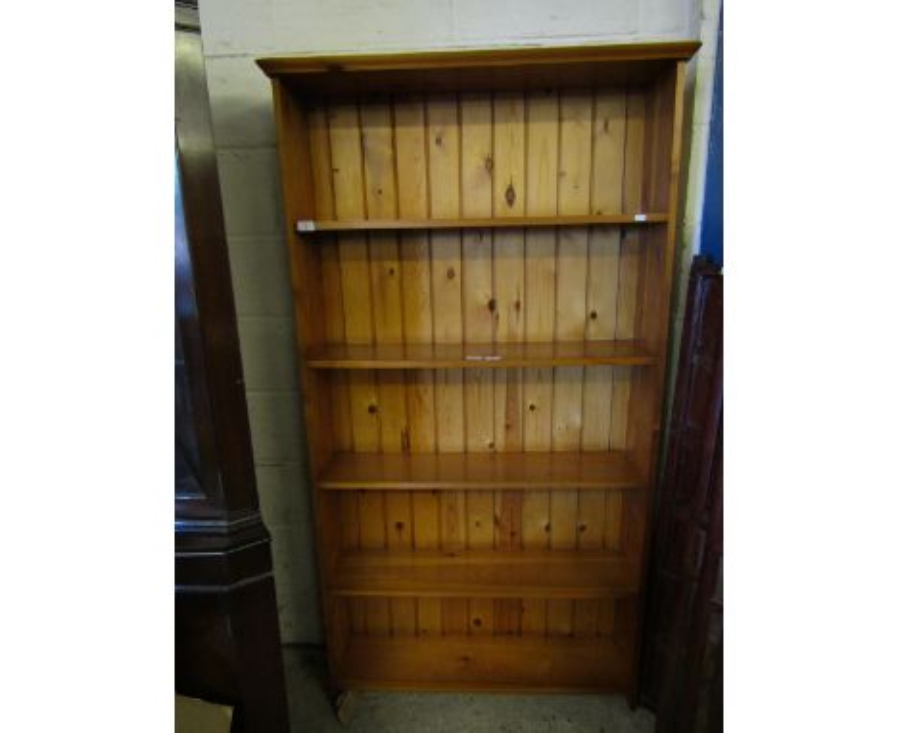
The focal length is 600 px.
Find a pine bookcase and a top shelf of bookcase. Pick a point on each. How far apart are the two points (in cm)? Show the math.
Pine bookcase: pixel (484, 354), depth ≈ 159.7 cm
Top shelf of bookcase: pixel (476, 68), depth ≈ 137.9 cm
Gap across the image ≈ 65.7 cm
Depth gap = 159.7 - 137.9 = 21.8 cm
Straight-line distance = √(gap across the image² + depth gap²) = √(65.7² + 21.8²) = 69.2 cm
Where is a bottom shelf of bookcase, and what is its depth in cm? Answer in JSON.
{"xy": [484, 662], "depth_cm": 185.8}
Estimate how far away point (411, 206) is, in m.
1.628
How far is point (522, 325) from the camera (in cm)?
168.3
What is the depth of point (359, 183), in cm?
162.2
